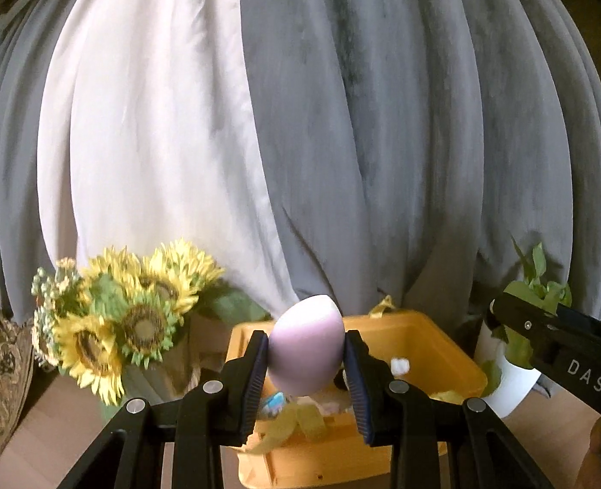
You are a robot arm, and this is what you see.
How far from the camera would you say point 499,353 is (cm)?
26.3cm
Point 395,436 is how far from the camera (cm)?
5.5cm
Q: distance between point 128,76 and point 382,437 (cm)?
51.2cm
what is distance between point 499,353 and point 474,136
(in cm)
29.8cm
Of point 382,437 and point 231,195, which lies nearer to the camera?
Point 382,437
